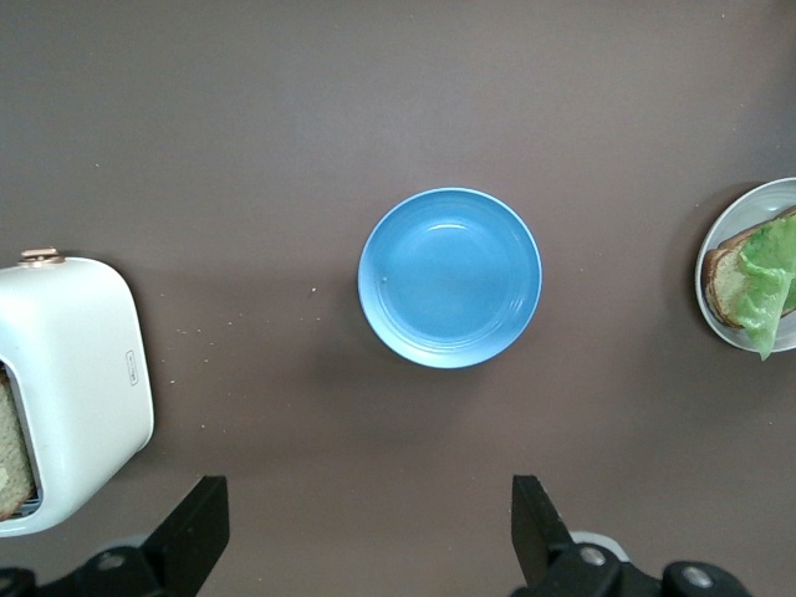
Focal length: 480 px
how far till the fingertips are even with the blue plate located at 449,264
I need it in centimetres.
roughly 37.5 cm
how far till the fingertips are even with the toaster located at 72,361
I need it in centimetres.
roughly 24.9 cm
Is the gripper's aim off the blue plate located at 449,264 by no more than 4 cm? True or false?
false
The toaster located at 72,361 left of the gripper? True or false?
true
